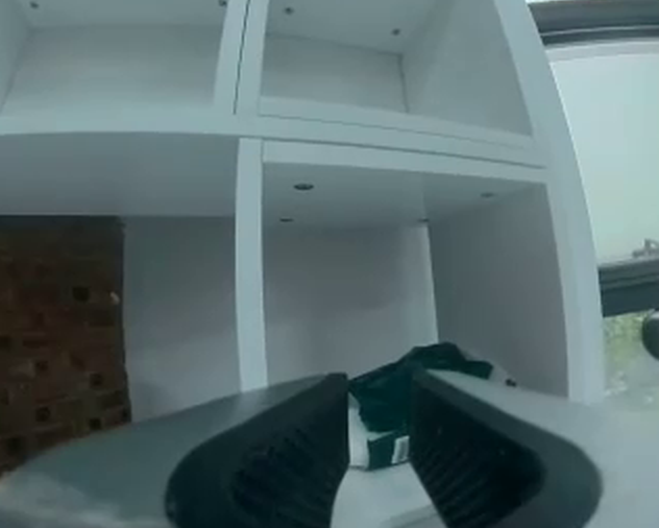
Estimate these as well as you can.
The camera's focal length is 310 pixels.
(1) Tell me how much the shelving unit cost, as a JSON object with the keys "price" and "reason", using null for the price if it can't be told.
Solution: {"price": null, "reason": "The photo doesn't show what the shelving unit cost."}
(2) How far is the surface at (568, 28) from where the picture was taken, in centimeters?
Solution: 61.3
(3) Please tell me the depth of the surface at (630, 82) as seen from the camera. Report lengths in centimeters.
Solution: 63.8
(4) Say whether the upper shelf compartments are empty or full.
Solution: The parts of the upper compartments that can be seen look empty.
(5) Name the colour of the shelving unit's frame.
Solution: The shelving unit's frame is white.
(6) From where this photo was taken, how far away is the pack at (384, 399), in centimeters?
Solution: 27.7
